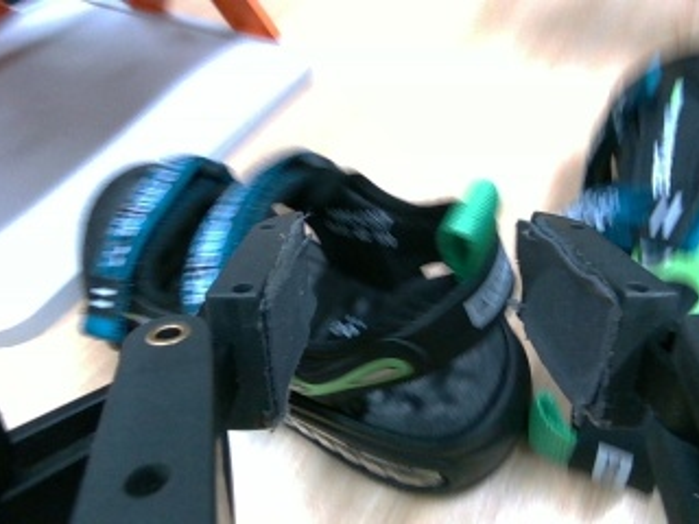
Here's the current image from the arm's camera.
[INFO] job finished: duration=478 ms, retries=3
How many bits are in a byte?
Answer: Eight
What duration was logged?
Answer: 478 ms
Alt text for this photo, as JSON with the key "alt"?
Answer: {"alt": "A dark sandal with blue straps and a green heel loop between two black gripper jaws, with another sandal at the right"}
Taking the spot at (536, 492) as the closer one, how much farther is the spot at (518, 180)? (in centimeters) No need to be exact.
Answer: 9 cm.
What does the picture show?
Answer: A gripper's black jaws are around the heel end of a dark sandal with blue straps on a pale surface, with a similar sandal partly in view on the right.
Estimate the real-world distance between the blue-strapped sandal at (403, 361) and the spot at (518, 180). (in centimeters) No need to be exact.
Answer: 16 cm.
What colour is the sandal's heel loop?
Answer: Green
